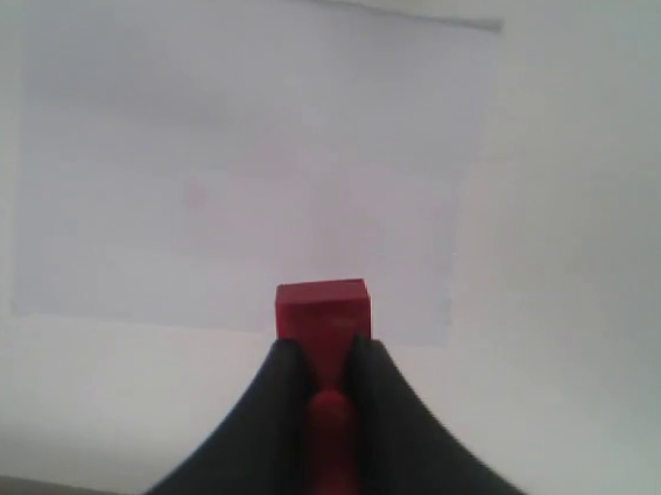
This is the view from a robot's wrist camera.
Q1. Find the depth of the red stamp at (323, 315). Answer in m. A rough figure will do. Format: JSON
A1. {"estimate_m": 0.12}

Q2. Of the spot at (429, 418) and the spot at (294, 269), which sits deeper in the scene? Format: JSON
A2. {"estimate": "spot at (294, 269)"}

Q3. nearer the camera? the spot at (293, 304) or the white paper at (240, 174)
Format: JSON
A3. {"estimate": "spot at (293, 304)"}

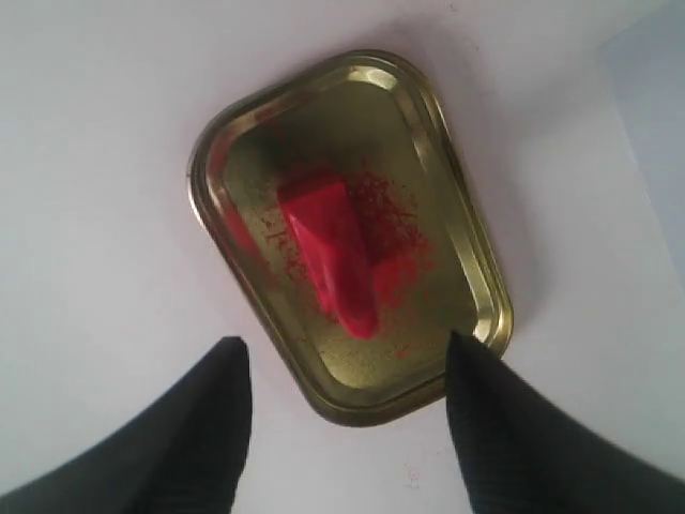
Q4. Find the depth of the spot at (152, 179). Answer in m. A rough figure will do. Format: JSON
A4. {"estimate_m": 0.17}

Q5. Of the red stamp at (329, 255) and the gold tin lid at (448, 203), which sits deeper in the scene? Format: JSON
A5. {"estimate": "gold tin lid"}

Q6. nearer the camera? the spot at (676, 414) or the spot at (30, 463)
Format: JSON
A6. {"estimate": "spot at (30, 463)"}

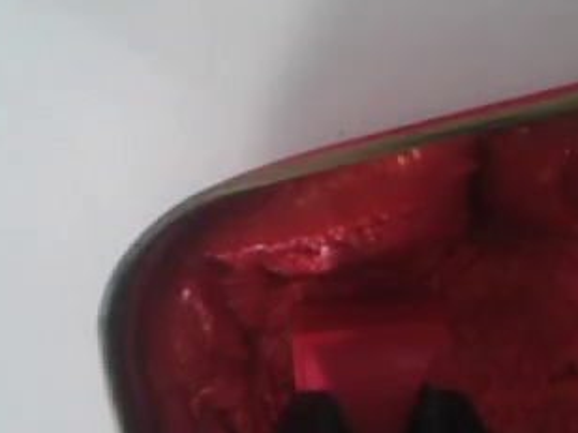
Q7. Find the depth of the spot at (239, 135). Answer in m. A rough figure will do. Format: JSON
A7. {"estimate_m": 0.16}

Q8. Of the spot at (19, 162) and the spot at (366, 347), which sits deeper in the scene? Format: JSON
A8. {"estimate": "spot at (19, 162)"}

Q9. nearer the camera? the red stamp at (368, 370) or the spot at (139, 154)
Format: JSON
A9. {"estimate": "red stamp at (368, 370)"}

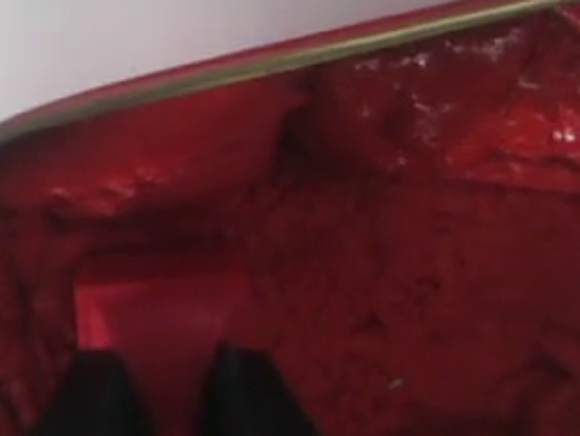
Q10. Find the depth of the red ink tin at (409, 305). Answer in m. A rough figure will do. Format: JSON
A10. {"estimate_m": 0.15}

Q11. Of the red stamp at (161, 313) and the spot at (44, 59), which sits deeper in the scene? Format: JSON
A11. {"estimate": "spot at (44, 59)"}

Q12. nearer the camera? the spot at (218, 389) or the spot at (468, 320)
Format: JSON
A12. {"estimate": "spot at (218, 389)"}

